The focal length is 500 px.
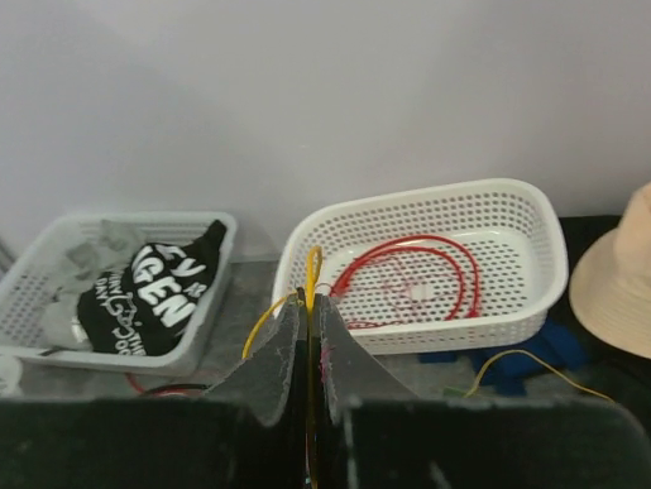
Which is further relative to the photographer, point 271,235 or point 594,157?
point 271,235

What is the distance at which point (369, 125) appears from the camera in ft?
2.14

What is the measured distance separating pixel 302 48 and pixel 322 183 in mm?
209

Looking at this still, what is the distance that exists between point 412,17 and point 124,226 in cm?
52.6

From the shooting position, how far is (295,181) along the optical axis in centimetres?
73.5

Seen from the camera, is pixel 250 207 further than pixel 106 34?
Yes

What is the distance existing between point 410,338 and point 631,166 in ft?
1.27

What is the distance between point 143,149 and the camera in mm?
714

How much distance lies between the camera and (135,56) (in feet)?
2.00

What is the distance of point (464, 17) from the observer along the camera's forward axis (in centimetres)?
54.0

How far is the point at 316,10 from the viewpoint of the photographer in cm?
55.0

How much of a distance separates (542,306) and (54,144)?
696 millimetres

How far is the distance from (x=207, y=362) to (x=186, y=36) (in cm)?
43.3

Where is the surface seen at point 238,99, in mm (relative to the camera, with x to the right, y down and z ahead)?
(-114, -190, 641)

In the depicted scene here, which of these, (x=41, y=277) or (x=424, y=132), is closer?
(x=424, y=132)

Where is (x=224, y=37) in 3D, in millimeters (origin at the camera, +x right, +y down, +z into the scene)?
(-120, -247, 581)

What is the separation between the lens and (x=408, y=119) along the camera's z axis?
2.105ft

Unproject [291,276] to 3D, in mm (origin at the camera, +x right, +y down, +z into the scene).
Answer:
(-48, 44, 697)

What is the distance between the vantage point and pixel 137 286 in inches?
25.28

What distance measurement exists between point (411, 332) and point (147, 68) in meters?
0.46

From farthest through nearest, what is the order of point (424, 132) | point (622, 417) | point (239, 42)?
1. point (424, 132)
2. point (239, 42)
3. point (622, 417)

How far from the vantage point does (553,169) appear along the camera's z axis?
67.8 centimetres

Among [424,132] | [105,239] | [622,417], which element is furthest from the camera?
[105,239]
